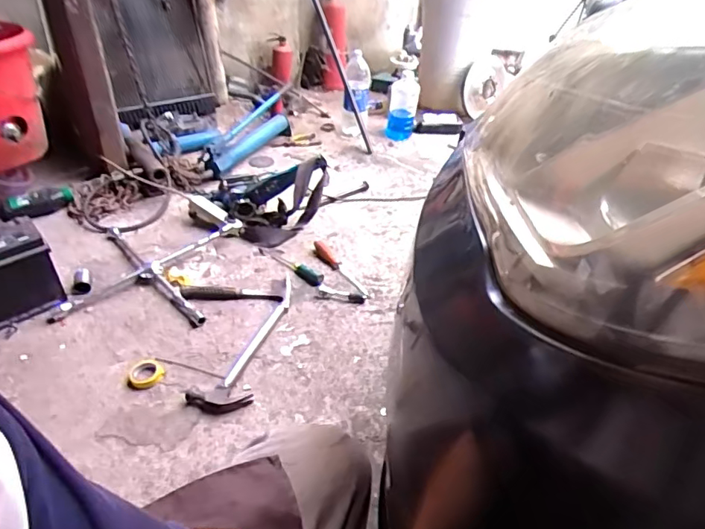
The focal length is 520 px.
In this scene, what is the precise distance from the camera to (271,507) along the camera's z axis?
22.09 inches

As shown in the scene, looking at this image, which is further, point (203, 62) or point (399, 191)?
point (203, 62)

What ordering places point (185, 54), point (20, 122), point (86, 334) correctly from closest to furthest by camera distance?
1. point (86, 334)
2. point (20, 122)
3. point (185, 54)

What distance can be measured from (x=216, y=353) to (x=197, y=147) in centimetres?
114.5

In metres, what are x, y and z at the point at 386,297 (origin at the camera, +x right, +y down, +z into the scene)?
(0.092, 0.090, 1.427)

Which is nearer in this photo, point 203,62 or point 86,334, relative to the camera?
point 86,334

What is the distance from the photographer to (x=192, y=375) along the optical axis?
115.0 centimetres

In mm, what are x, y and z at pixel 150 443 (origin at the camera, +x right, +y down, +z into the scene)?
(-388, 343, 1004)

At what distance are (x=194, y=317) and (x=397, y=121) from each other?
5.244 feet

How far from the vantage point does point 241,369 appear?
1.168m

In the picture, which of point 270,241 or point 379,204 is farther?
point 379,204

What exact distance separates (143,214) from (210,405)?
836mm

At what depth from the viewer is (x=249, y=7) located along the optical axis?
8.220ft

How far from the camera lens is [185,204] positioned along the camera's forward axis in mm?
1724

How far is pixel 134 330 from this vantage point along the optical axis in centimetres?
126.5

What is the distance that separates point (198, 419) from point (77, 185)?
106.2 cm

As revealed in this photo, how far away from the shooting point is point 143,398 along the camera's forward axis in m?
1.101

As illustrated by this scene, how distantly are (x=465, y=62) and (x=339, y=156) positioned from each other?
100.5cm

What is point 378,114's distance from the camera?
9.030 ft

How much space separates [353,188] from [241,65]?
3.597 ft

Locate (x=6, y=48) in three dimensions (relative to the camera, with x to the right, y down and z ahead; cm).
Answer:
(-88.5, -55.1, 133.9)

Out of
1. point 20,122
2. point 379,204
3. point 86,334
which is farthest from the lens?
point 379,204

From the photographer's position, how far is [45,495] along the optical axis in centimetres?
28.6
